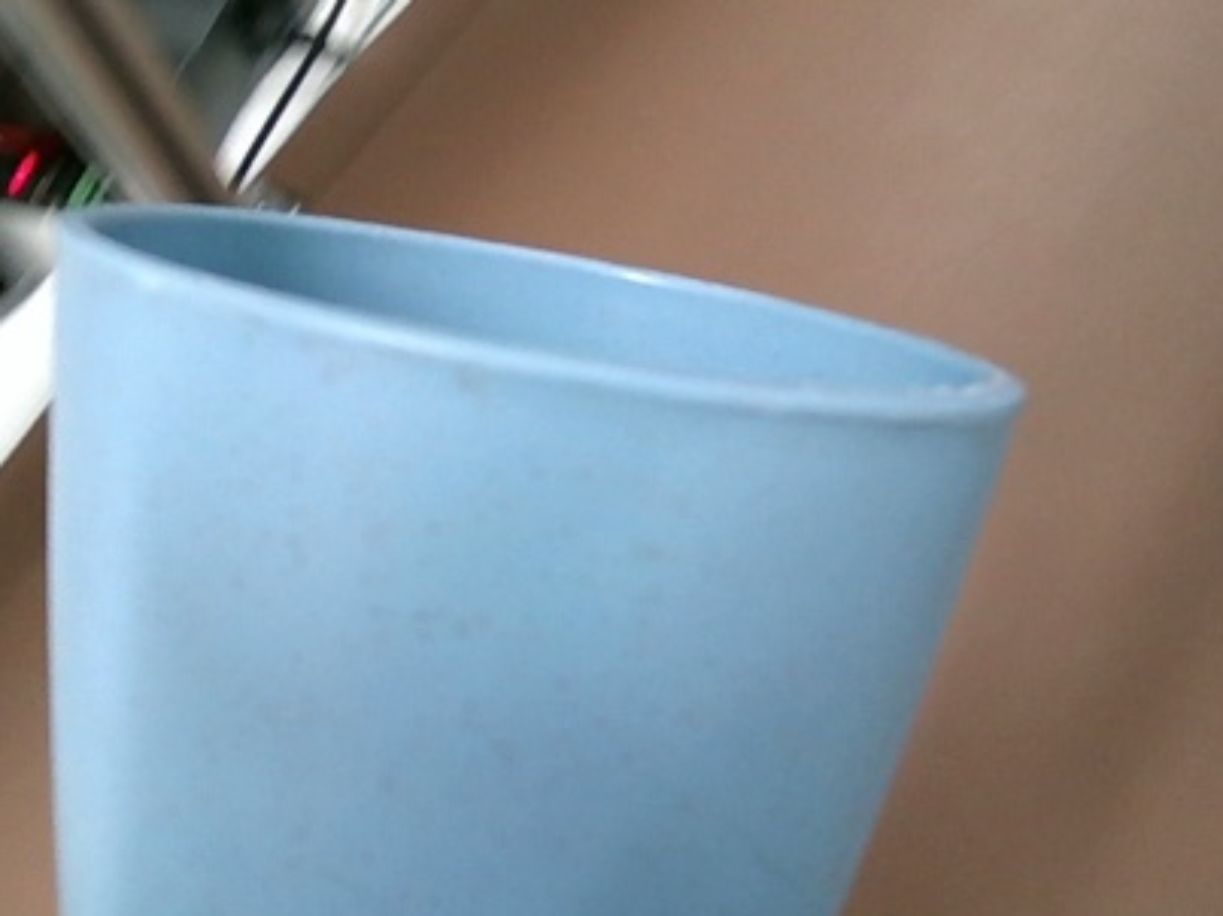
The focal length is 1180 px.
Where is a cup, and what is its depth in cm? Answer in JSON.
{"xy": [502, 589], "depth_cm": 6.9}
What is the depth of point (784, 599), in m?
0.07
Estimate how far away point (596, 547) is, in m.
0.07
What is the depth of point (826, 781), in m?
0.09
